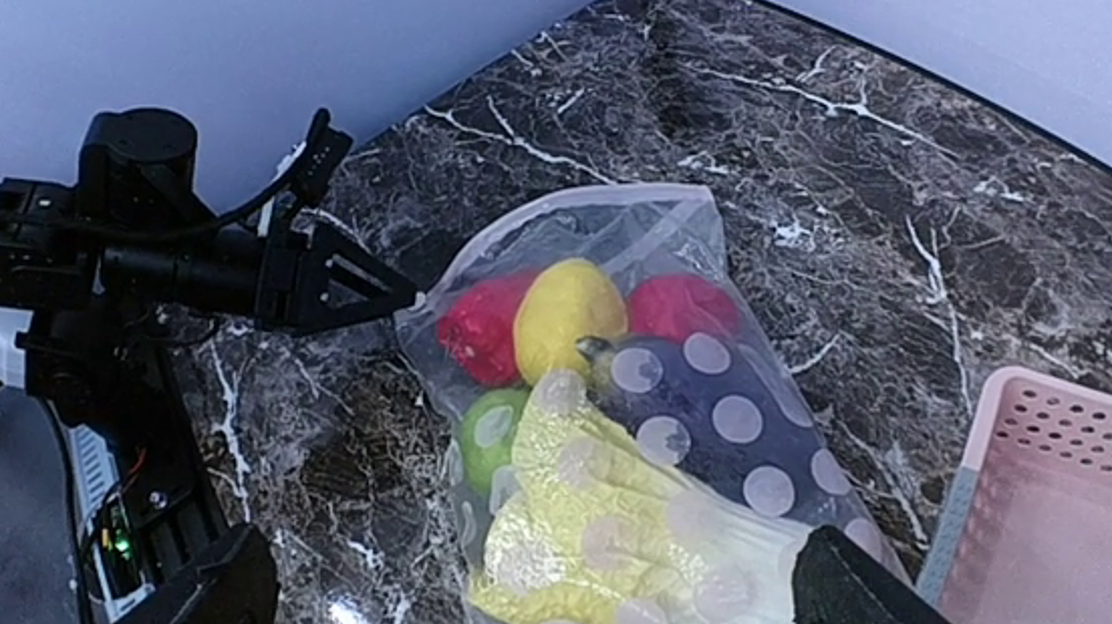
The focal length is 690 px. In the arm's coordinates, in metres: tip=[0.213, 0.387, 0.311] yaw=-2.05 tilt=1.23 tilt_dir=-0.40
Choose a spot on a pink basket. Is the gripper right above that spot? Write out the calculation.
Pink basket: pixel (1064, 550)
Where the gripper would land: below the picture
Error right in the picture: about 0.243 m
Error up in the picture: about 0.034 m
Picture right, in the arm's axes = (cos(yaw), sin(yaw)) = (cos(-2.05), sin(-2.05)) = (-0.461, -0.887)
Picture up, in the arm's axes = (-sin(yaw), cos(yaw)) = (0.887, -0.461)
Move = error right * picture right + error up * picture up = 0.243 * (-0.461, -0.887) + 0.034 * (0.887, -0.461) = (-0.082, -0.231) m
Goal = tip + move = (0.213, 0.387) + (-0.082, -0.231) = (0.131, 0.156) m
Length of the move = sqrt((-0.082)^2 + (-0.231)^2) = 0.245 m
Lined up (within 0.02 m)? 0.245 >= 0.02, so no
